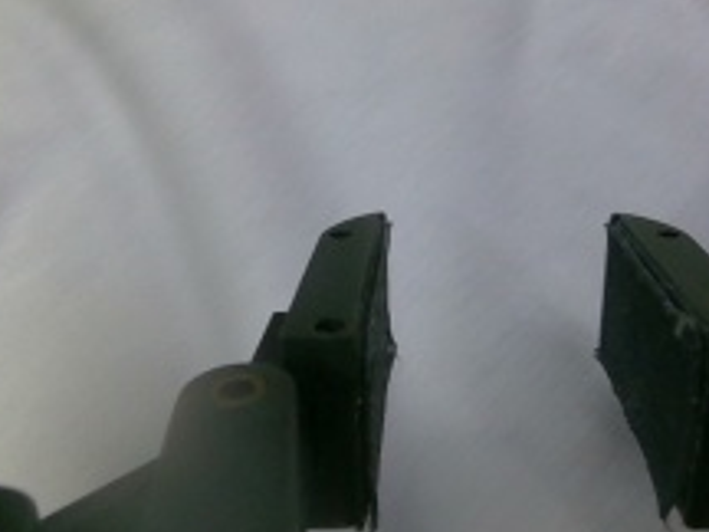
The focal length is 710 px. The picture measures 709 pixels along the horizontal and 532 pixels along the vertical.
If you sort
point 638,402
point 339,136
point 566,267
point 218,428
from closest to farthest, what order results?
point 218,428 < point 638,402 < point 566,267 < point 339,136

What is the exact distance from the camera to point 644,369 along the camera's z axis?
8.4 centimetres

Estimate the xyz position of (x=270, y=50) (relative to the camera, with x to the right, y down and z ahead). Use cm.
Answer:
(-2.3, -6.0, 19.9)

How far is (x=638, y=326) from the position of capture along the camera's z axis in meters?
0.09

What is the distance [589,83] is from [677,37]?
0.03m

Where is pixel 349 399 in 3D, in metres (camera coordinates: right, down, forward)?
(0.000, 0.014, 0.076)

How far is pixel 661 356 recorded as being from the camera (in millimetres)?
78

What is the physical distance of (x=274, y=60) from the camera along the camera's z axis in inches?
7.74

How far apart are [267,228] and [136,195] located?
3.7 centimetres

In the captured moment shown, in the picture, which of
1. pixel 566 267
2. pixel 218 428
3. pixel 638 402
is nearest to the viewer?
pixel 218 428

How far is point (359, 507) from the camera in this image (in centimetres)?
8.1

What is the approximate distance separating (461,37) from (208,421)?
0.15 m

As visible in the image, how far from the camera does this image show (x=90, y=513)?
0.07m

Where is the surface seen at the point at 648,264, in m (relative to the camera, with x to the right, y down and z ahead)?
(0.037, 0.000, 0.085)

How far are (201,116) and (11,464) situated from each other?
92mm

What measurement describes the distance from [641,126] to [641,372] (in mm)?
96

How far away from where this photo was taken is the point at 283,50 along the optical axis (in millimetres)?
198

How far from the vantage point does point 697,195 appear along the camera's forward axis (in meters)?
0.15

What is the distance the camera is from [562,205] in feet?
0.52

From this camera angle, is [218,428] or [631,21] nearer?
[218,428]

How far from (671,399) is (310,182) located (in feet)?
0.38

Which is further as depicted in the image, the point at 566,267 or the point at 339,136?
the point at 339,136
